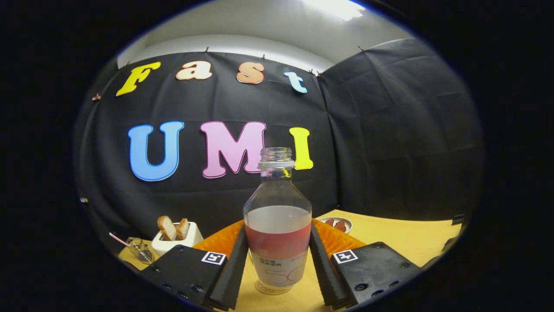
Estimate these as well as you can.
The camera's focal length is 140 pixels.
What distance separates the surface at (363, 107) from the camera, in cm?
89.1 centimeters.
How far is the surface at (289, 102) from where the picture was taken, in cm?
90.2 centimeters.
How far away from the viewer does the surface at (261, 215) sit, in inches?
4.0 inches.
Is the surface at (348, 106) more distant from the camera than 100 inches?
No.
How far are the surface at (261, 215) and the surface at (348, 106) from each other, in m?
1.210 meters.
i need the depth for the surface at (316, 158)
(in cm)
92.5 centimeters.
